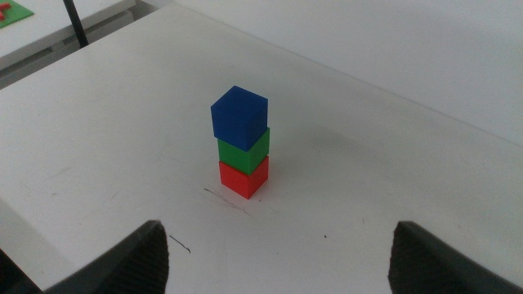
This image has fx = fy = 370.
[request] Align with the blue cube at (239, 110): left or right? Tell me briefly.
[reply] The blue cube at (239, 110) lies to the gripper's left.
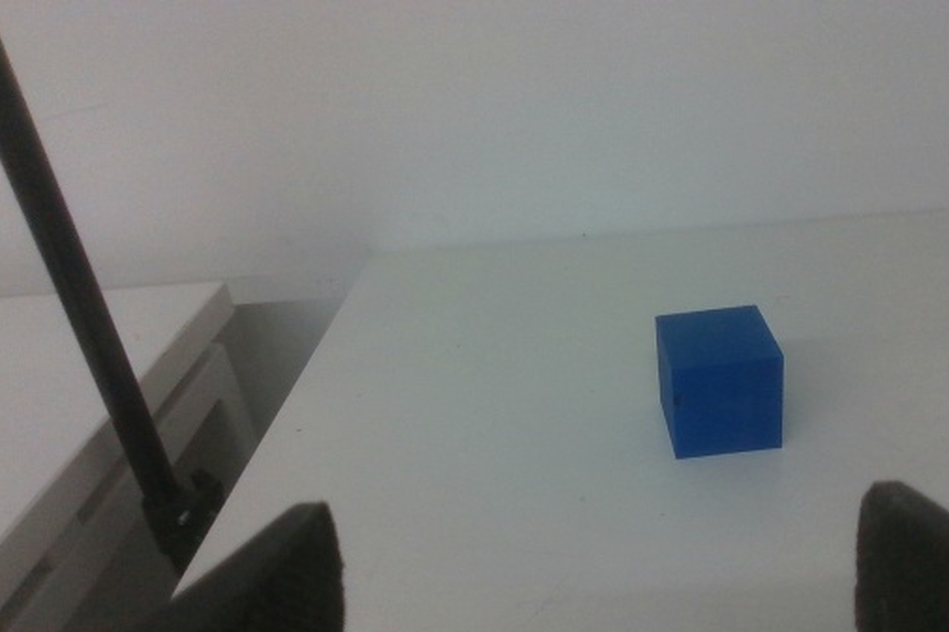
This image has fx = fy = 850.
[request] Align with the thin black rod at (6, 111): left or right? Tell me briefly.
[reply] The thin black rod at (6, 111) lies to the gripper's left.
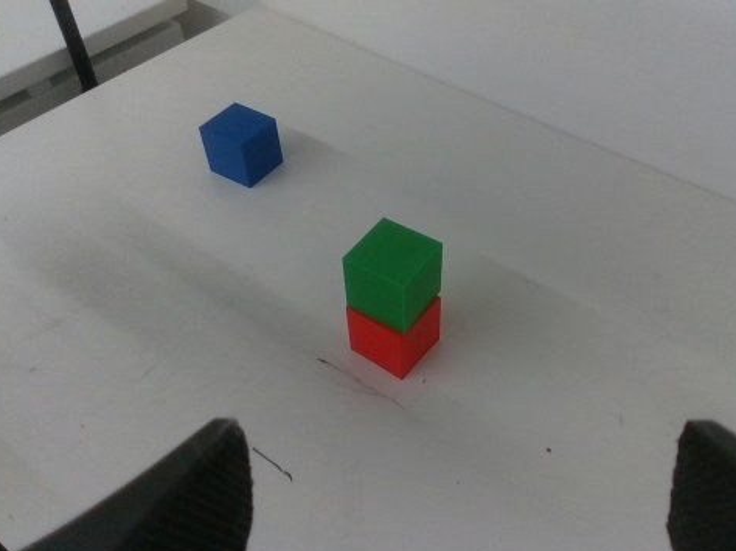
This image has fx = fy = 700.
[request] Align with the red cube at (393, 350): left or right? Tell me briefly.
[reply] The red cube at (393, 350) lies to the gripper's left.
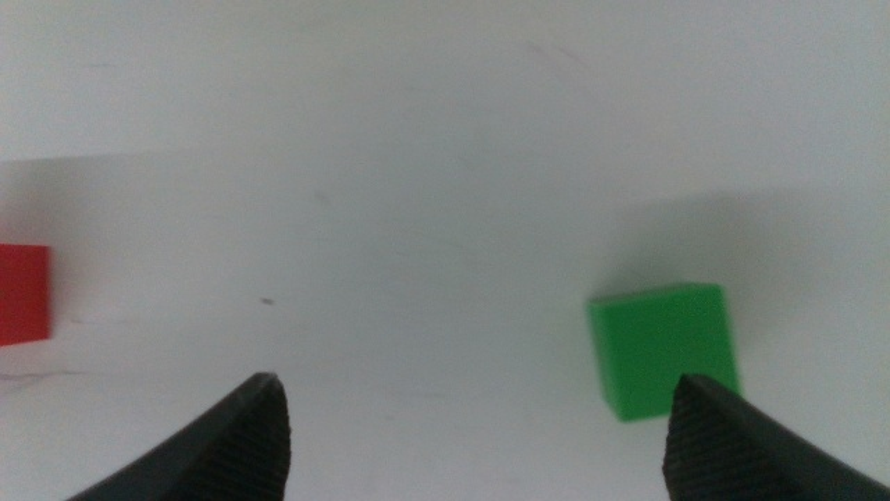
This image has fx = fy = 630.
[request] Align with the red cube at (22, 258): left or right? Tell me briefly.
[reply] The red cube at (22, 258) lies to the gripper's left.
